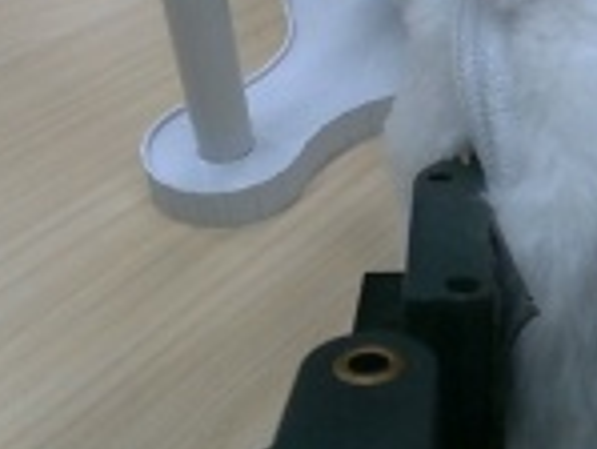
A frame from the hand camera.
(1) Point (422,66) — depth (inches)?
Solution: Maybe 4.9 inches.
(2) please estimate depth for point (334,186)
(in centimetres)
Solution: It's 31.2 centimetres away.
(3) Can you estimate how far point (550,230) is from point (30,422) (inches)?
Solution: That's roughly 7.9 inches.
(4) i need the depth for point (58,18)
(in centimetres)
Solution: It's 40.7 centimetres away.
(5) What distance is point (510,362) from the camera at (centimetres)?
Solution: About 8.7 centimetres from the camera.
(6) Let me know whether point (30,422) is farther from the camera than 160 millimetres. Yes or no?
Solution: yes
